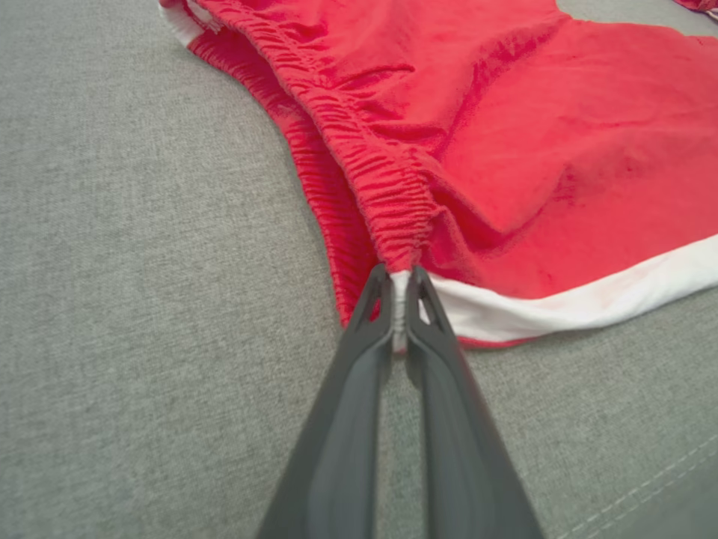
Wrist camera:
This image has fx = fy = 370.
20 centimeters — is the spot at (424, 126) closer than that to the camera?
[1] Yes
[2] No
1
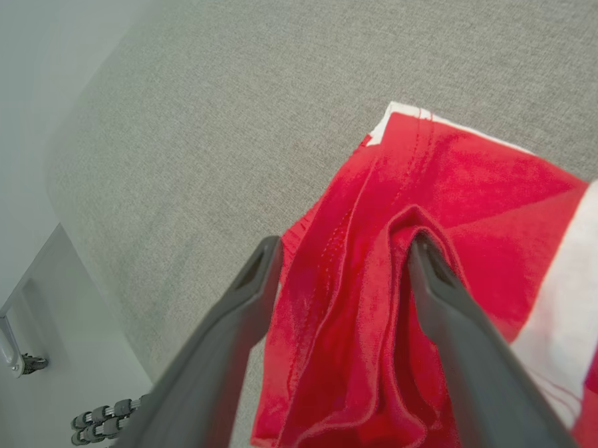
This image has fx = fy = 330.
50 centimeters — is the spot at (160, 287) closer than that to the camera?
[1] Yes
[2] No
1
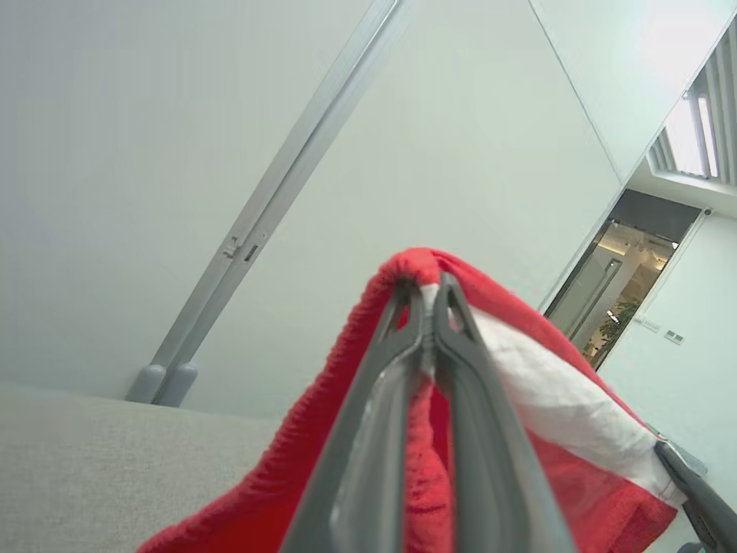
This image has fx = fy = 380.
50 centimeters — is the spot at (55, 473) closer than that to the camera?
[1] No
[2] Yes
2
